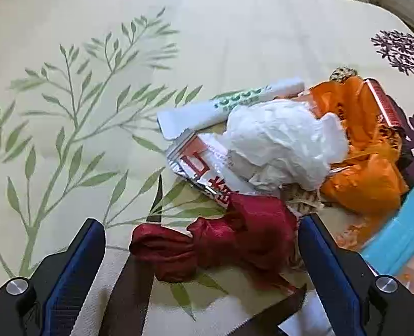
Q: What's the spatial distance between the white crumpled bag at [283, 142] and the blue packet at [402, 231] in m?
A: 0.071
Q: Guess how far the dark red crumpled wrapper at [223, 243] is from the lens. I need it in m.
A: 0.120
Q: Which is closer to where the photo was taken from, the blue packet at [402, 231] or the flowered tablecloth at [44, 86]?
A: blue packet
Q: Determine the distance from the orange bag at [363, 168] to the flowered tablecloth at [44, 86]. I need it in m.
A: 0.213
Q: What's the z-distance of the point at [312, 45] from the camera in m?
A: 0.259
Q: Compute the norm of the vector from the dark red crumpled wrapper at [223, 243] to the point at [372, 267]. I need it in m.
A: 0.066
Q: The point at [68, 109] and the orange bag at [363, 168]: which of them is farther from the lens?
A: point at [68, 109]
